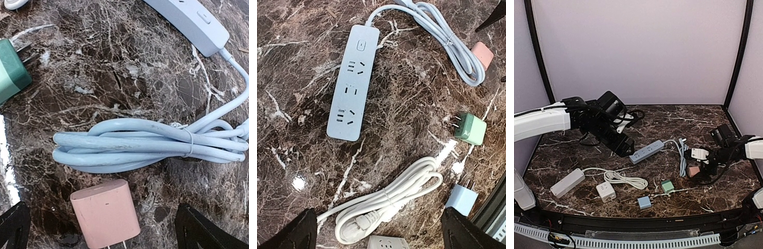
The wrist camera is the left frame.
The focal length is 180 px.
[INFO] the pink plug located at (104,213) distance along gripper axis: 0.011 m
